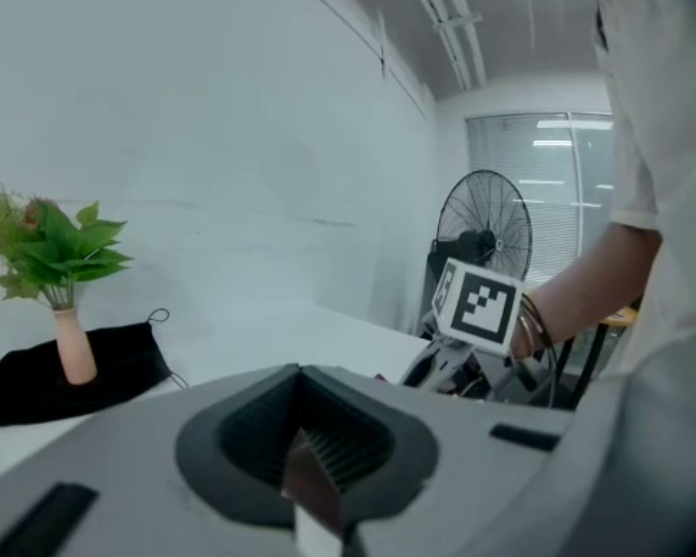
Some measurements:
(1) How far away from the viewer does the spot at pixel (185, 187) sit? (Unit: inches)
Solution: 14.8 inches.
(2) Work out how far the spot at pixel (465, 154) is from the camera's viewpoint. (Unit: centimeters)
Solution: 203.4 centimeters.
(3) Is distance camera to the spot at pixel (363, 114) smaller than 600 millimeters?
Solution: Nope.
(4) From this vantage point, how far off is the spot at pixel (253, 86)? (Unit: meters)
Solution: 0.441 meters.
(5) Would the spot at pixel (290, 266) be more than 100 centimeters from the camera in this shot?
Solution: Nope.
